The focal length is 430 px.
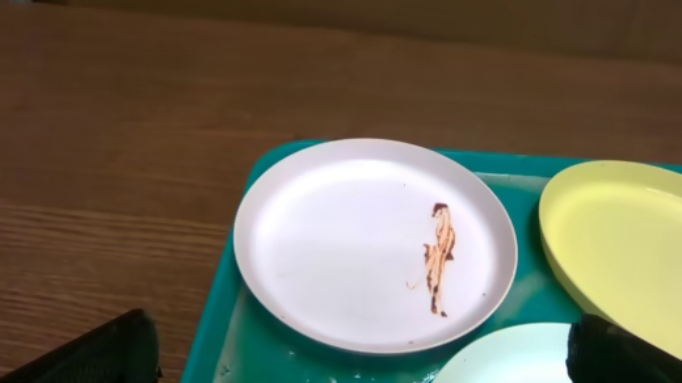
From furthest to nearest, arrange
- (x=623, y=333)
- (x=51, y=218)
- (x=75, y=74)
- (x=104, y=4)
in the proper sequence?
(x=104, y=4) → (x=75, y=74) → (x=51, y=218) → (x=623, y=333)

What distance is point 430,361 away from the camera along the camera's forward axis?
0.235 m

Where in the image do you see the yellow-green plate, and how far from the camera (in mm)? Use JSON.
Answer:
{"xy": [657, 260], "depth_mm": 290}

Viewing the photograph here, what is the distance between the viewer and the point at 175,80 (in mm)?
464

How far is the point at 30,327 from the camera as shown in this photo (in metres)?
0.248

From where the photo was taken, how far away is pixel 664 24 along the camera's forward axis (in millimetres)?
517

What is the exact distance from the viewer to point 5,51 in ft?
1.633

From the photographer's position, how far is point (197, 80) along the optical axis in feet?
1.527

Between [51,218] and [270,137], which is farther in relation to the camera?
[270,137]

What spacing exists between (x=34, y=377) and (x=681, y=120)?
1.865ft

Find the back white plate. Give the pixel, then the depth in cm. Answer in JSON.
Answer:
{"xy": [375, 240], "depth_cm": 29.5}

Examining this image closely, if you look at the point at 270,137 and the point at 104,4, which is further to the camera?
the point at 104,4

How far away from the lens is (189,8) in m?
0.625

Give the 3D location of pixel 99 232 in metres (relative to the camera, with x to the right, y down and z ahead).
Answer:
(-0.166, 0.028, 0.302)

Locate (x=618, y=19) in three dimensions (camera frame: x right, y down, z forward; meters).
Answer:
(0.359, -0.223, 0.522)

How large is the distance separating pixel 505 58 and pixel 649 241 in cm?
31.3

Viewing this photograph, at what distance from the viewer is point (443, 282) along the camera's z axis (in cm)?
27.0

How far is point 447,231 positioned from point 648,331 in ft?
0.442

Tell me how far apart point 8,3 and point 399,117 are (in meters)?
0.584
